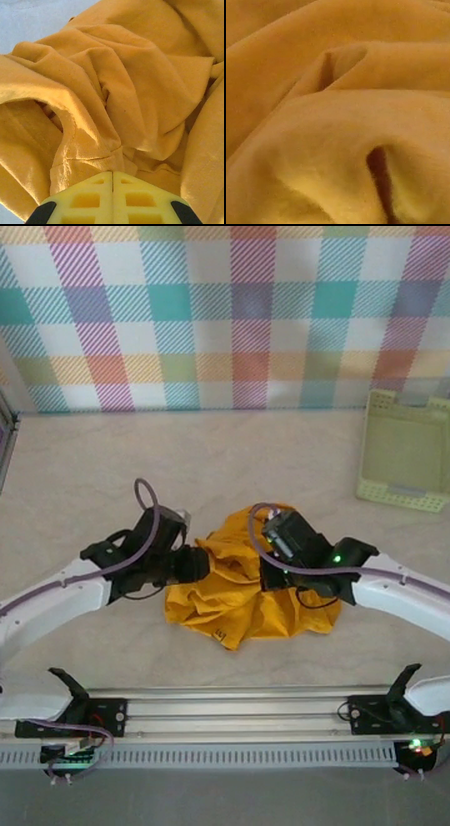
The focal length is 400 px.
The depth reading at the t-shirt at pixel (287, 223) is 0.077 metres.
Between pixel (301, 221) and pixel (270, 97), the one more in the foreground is pixel (301, 221).
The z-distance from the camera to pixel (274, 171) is 0.074 metres.
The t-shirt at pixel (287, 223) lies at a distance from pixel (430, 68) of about 0.061 metres.
